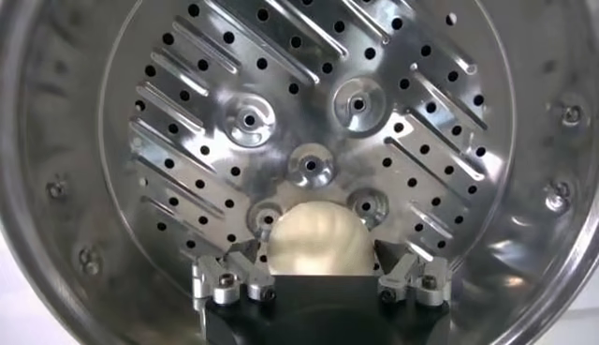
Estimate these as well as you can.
Distance of the point at (467, 159) from the lens? I need it in centimeters. -> 21.4 cm
Distance of the perforated tray at (309, 122) from the lens? I need it in centimeters. -> 20.7 cm
Distance of the point at (294, 302) from the lens? I need it in centimeters. -> 14.5 cm
Distance of the point at (59, 211) from the lens? I need it in centimeters. -> 17.2 cm
Distance of the point at (375, 22) from the lens? I need it in centimeters. -> 18.8 cm
